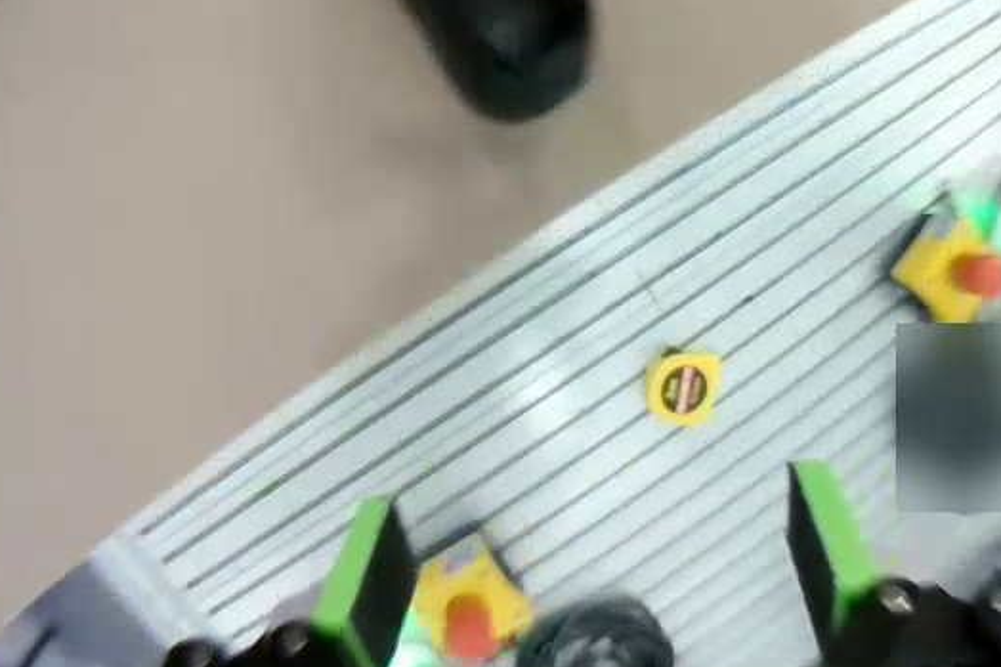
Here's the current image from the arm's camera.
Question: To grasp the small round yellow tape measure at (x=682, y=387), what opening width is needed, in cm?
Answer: 6.0 cm.

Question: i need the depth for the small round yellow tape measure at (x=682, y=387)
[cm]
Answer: 53.8 cm.

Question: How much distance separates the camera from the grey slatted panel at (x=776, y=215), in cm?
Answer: 55.7 cm.

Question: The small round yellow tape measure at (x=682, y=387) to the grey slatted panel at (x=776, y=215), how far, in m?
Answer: 0.162 m.

